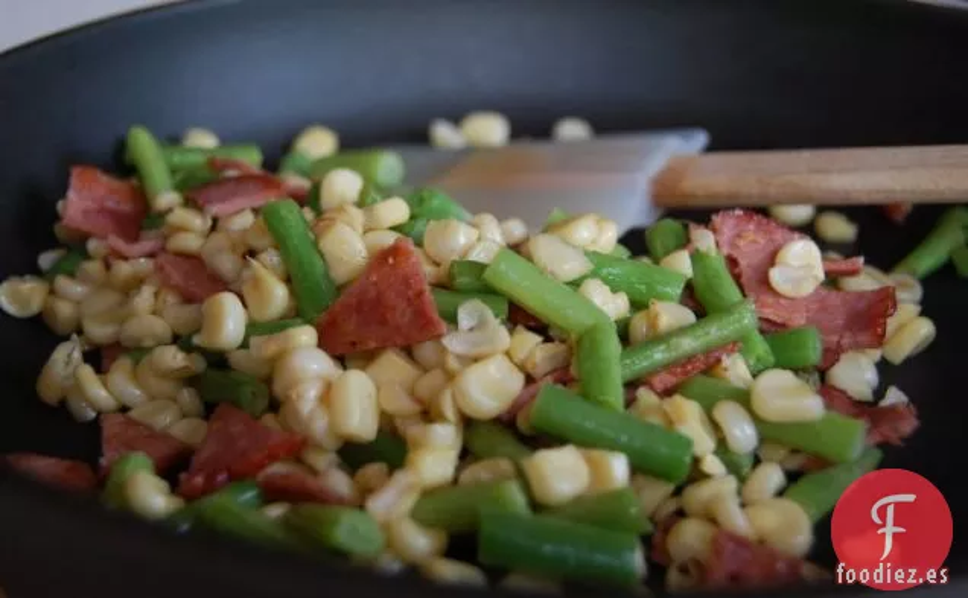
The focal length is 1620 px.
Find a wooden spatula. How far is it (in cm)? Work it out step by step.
Location: (682, 175)
Endpoints: (408, 175), (965, 175)
Apparent span = 965 − 408 = 557 px
Actual span ≈ 13.4 cm
Distance from the camera = focal length × actual span ÷ apparent span = 1620 × 13.4 ÷ 557 = 39.0 cm
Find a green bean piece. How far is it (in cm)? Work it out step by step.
Location: (792, 434)
Endpoints: (682, 385), (862, 449)
Apparent span = √((862 − 682)² + (449 − 385)²) = 191 px
Actual span ≈ 3.8 cm
Distance from the camera = focal length × actual span ÷ apparent span = 1620 × 3.8 ÷ 191 = 32.2 cm
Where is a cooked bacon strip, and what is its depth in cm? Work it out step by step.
Location: (687, 368)
Endpoints: (649, 387), (738, 344)
Apparent span = √((738 − 649)² + (387 − 344)²) = 99 px
Actual span ≈ 2.0 cm
Distance from the camera = focal length × actual span ÷ apparent span = 1620 × 2.0 ÷ 99 = 32.7 cm
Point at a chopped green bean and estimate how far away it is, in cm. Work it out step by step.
Location: (612, 432)
Endpoints: (534, 402), (691, 463)
Apparent span = √((691 − 534)² + (463 − 402)²) = 168 px
Actual span ≈ 3.2 cm
Distance from the camera = focal length × actual span ÷ apparent span = 1620 × 3.2 ÷ 168 = 30.9 cm
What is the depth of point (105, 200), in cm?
38.3
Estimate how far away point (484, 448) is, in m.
0.32
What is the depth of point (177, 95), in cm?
41.3
